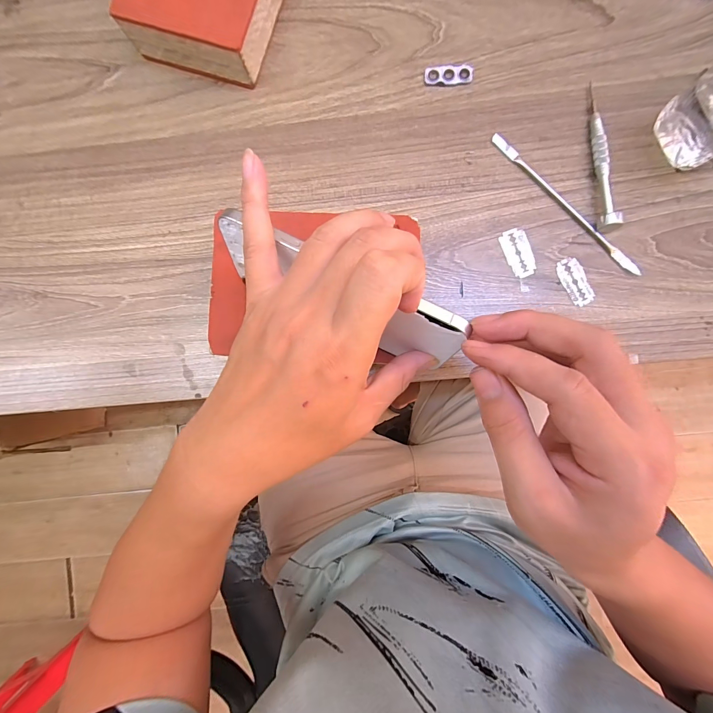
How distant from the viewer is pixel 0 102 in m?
0.32

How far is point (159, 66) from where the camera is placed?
313 mm

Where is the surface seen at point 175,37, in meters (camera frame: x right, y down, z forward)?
(-0.151, -0.267, 0.283)

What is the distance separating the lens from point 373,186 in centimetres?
30.4

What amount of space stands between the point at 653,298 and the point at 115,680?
1.667ft

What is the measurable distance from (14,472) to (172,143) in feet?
4.49

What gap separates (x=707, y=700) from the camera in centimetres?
23.7

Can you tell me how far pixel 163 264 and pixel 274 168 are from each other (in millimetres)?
135

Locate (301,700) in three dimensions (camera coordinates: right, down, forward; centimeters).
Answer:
(-3.4, 21.5, 21.3)

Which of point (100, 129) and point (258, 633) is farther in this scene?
point (258, 633)

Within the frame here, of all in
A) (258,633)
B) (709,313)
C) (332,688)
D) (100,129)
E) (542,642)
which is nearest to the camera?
(332,688)

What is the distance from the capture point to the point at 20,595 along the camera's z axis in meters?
1.08

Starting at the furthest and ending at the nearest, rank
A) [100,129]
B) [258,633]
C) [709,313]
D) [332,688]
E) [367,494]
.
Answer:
[258,633] → [367,494] → [100,129] → [709,313] → [332,688]

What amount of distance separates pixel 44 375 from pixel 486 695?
16.72 inches

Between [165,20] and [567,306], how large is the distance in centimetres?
40.4

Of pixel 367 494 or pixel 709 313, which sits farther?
pixel 367 494

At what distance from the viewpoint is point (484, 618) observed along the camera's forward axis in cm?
25.7

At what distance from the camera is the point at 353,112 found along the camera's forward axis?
0.31 m

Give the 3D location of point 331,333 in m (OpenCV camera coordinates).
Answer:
(-0.011, -0.010, 0.152)

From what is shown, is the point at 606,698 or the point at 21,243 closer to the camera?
the point at 606,698

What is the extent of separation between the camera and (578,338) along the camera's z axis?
16.2cm

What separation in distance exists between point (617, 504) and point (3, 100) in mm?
567

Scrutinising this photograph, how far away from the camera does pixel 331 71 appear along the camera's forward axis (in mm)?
307
